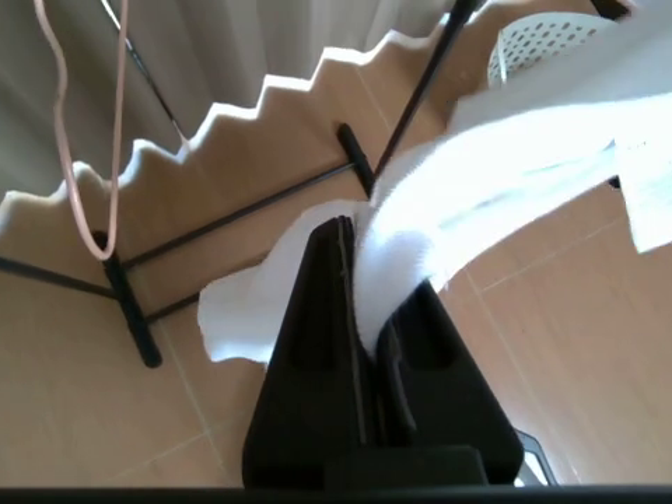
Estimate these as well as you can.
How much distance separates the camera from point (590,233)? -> The camera's distance to point (590,233) comes out to 1.37 meters.
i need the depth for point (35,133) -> Measured from the camera, point (35,133) is 0.97 meters away.
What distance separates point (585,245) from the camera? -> The estimated depth of point (585,245) from the camera is 1.36 meters.
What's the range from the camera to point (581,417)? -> In this image, the depth of point (581,417) is roughly 1.26 meters.
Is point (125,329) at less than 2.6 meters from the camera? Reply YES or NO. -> YES
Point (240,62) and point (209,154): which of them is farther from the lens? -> Checking point (240,62) against point (209,154), the farther from the camera turns out to be point (209,154).
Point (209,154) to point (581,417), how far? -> Point (209,154) and point (581,417) are 1.27 meters apart.
